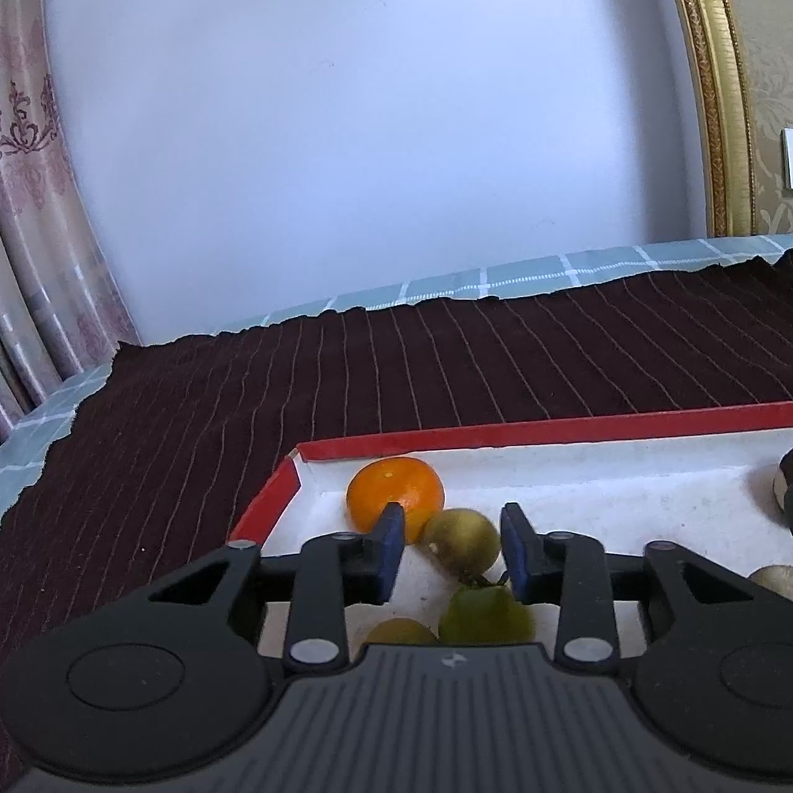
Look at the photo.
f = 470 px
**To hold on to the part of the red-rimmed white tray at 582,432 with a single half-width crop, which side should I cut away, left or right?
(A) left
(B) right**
A

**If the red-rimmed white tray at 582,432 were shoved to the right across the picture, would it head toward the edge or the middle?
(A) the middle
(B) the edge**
B

